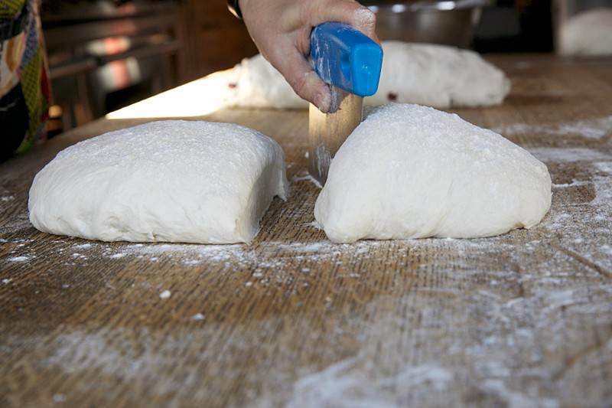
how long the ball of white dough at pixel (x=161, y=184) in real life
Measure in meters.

0.201

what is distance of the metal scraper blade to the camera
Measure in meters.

0.877

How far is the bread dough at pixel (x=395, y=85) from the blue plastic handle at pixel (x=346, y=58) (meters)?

0.518

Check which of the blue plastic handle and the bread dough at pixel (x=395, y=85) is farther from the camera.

bread dough

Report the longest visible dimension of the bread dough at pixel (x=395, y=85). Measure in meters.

0.354

